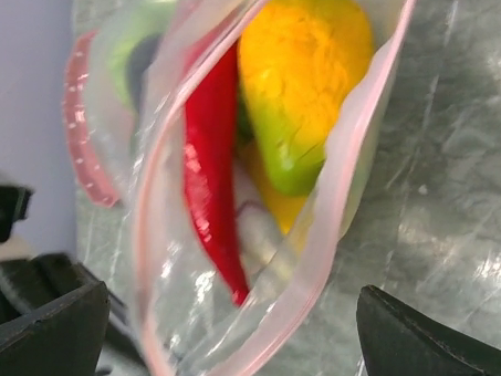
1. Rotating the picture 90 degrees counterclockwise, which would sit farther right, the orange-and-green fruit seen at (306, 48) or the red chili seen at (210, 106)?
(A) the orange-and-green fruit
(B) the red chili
B
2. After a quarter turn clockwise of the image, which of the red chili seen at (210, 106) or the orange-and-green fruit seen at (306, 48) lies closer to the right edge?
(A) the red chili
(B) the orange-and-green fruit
B
